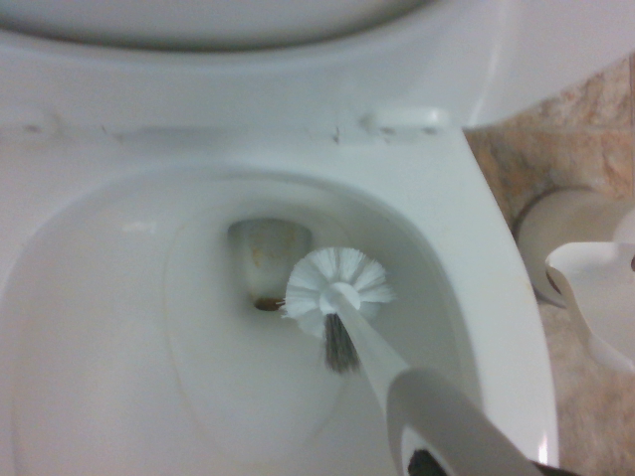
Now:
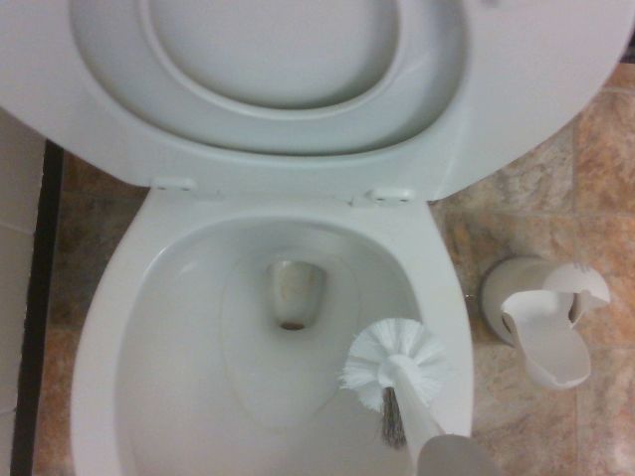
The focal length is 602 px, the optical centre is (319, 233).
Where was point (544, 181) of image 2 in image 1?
[594, 84]
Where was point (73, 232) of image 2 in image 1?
out of view
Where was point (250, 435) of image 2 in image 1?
out of view
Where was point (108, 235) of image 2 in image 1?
hidden
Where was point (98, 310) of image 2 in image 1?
out of view
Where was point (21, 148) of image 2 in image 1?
out of view
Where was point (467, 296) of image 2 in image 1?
hidden
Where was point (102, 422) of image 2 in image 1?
out of view
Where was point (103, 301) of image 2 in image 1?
out of view
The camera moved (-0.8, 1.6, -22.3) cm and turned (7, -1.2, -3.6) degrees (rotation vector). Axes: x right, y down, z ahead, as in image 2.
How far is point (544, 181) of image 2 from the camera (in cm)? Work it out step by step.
In image 1: (594, 84)
Lens distortion: small
Corrected for the turn = (594, 84) rotated by (-7, 1.2, 3.6) degrees = (610, 177)
Disparity in x = 610 − 544 = 66 px
Pixels from centre = 610 − 319 = 291 px
Depth = (focal length × move right − pixels from centre × move ahead) / disparity = (602 × (-0.8) − 291 × (-22.3)) / 66 = (-481.6 − (-6489.3)) / 66 = 6007.7 / 66 = 91.0 cm
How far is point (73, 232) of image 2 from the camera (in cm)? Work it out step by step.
In image 1: out of view, so can't triangulate
Depth ≈ 95.8 cm
